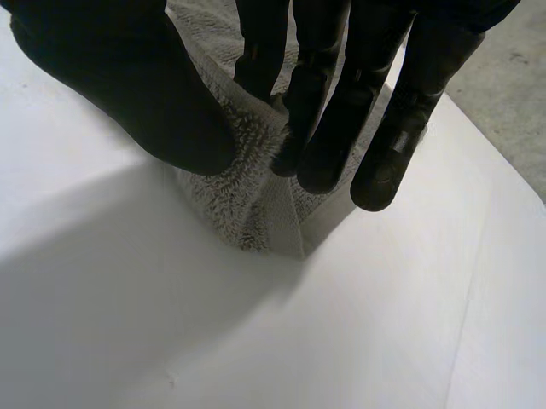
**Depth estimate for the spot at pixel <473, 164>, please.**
17.1 inches

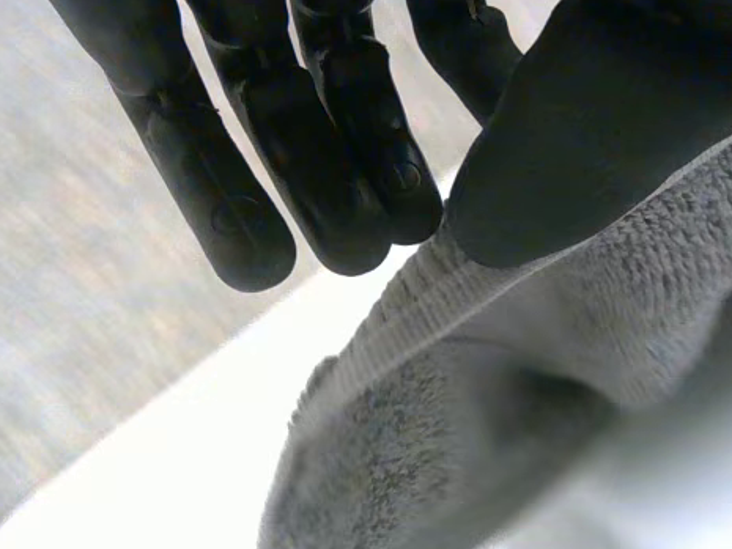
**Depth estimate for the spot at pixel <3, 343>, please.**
24.6 inches

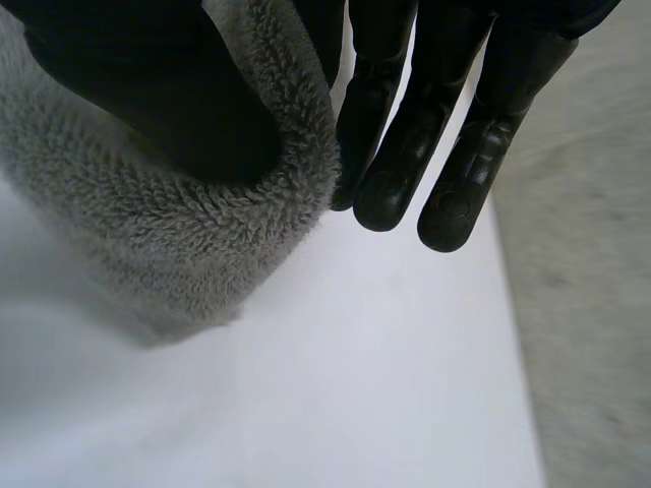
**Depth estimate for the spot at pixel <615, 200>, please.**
22.2 inches

